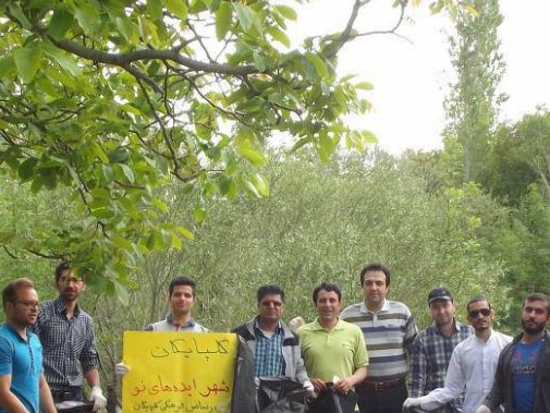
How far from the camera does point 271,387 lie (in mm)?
5831

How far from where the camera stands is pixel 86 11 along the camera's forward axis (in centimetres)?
272

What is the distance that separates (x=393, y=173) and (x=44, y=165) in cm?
1734

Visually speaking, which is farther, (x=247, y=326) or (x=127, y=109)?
(x=247, y=326)

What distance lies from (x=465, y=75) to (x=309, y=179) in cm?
1952

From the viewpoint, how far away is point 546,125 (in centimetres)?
3840

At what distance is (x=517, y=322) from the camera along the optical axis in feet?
115

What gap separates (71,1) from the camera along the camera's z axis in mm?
2723

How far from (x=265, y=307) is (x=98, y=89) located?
191 cm

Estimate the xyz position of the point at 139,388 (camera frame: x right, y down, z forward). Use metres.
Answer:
(-0.90, 1.22, 5.86)

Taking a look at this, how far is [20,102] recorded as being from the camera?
4.62 metres

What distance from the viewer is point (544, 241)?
39.0 m

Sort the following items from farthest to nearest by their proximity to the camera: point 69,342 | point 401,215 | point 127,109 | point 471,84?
point 471,84
point 401,215
point 69,342
point 127,109

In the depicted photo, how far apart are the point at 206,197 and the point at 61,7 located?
169 cm

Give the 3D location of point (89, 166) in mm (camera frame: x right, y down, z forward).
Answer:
(-906, -194, 4369)

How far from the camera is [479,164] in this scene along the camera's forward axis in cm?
3500

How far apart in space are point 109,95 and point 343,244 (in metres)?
8.74

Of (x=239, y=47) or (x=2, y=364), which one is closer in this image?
(x=239, y=47)

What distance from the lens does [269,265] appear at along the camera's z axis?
12.7 metres

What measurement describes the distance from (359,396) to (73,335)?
6.88ft

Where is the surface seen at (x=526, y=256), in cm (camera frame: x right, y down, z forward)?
(1143, 227, 3930)

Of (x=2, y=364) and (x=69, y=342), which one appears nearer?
(x=2, y=364)

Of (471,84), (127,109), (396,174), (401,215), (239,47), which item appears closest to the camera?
(239,47)
